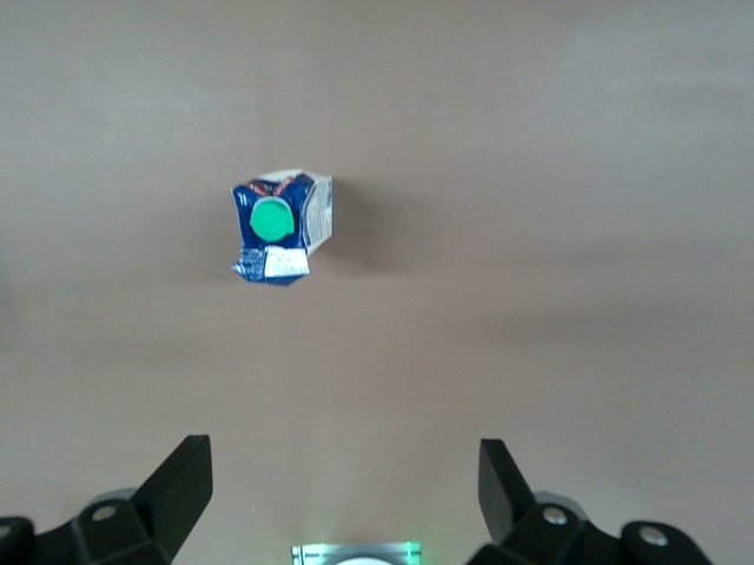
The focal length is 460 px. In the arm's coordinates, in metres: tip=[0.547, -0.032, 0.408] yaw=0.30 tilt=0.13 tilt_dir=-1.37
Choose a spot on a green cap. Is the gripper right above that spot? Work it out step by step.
Green cap: pixel (271, 223)
Spot straight below the gripper: (371, 253)
Gap right in the image ≈ -0.074 m
Gap up in the image ≈ 0.058 m
Image right, in the arm's axes = (cos(yaw), sin(yaw)) = (cos(0.30), sin(0.30)) = (0.955, 0.296)
Image up, in the arm's axes = (-sin(yaw), cos(yaw)) = (-0.296, 0.955)
Move = gap right × image right + gap up × image up = -0.074 × (0.955, 0.296) + 0.058 × (-0.296, 0.955) = (-0.088, 0.033) m
Goal = tip + move = (0.547, -0.032) + (-0.088, 0.033) = (0.459, 0.001) m
Length of the move = √((-0.088)² + 0.033²) = 0.094 m
Lined up (within 0.02 m)? 0.094 ≥ 0.02, so no
